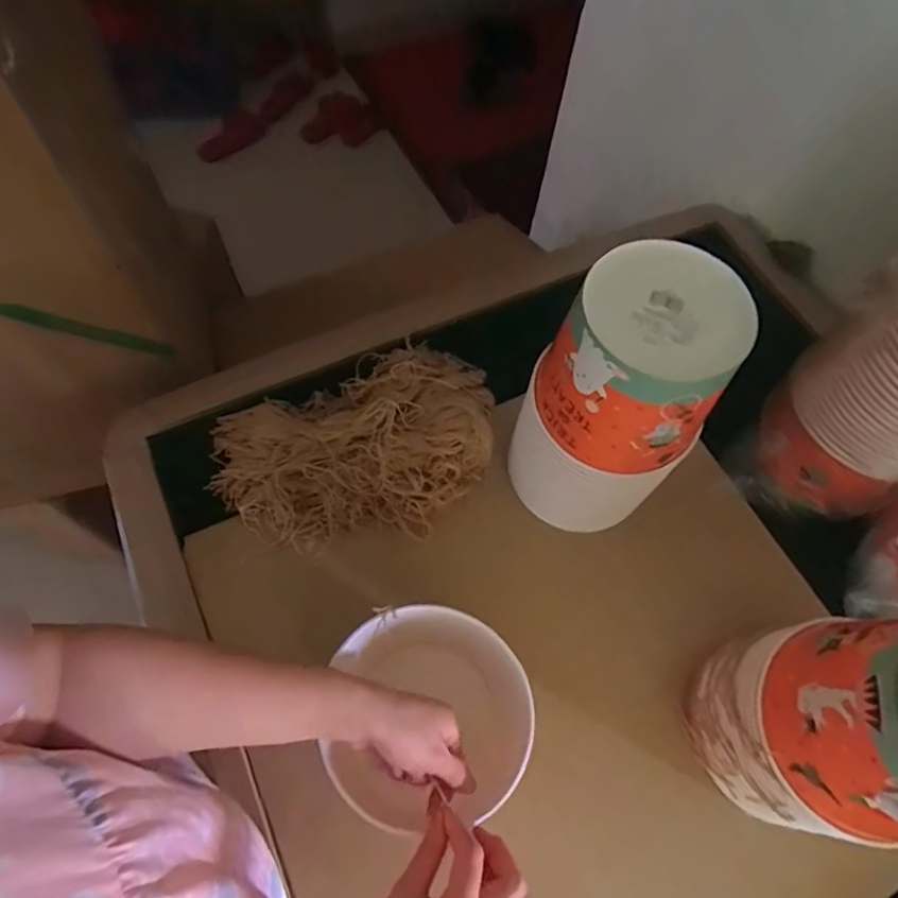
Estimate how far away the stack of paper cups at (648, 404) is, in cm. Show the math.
Edge pixels: (705, 251), (543, 522)
True span ~ 29.6 cm
Span in pixels = sqrt((705 - 543)**2 + (522 - 251)**2) = 316 px
Focal length ~ 600 px
Depth = focal length * true span / span in pixels = 600 * 29.6 / 316 = 56.2 cm
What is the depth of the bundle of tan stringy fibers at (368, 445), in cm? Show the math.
Edge pixels: (211, 490), (486, 375)
True span ~ 33.4 cm
Span in pixels = sqrt((486 - 211)**2 + (490 - 375)**2) = 298 px
Depth = focal length * true span / span in pixels = 600 * 33.4 / 298 = 67.2 cm
